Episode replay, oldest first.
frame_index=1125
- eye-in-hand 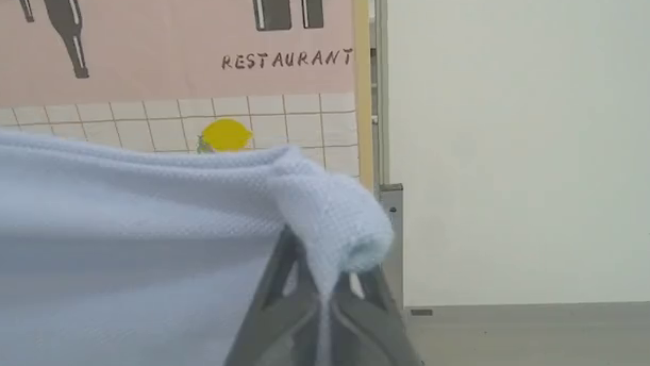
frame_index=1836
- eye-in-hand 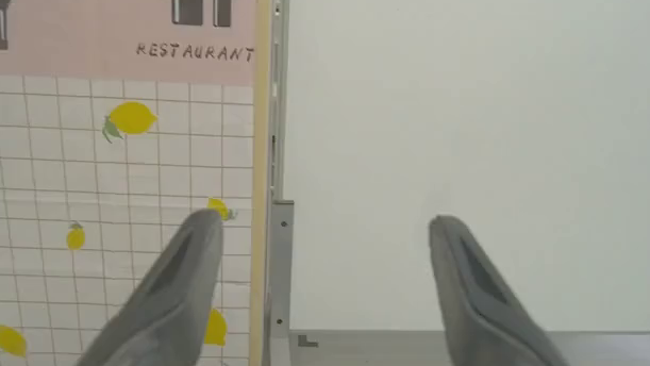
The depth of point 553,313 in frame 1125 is 110.1 centimetres.
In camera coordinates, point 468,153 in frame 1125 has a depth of 93.6 centimetres.
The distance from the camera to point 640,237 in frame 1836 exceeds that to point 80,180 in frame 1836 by 29.9 centimetres.
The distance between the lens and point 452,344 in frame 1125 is 110.2 centimetres.
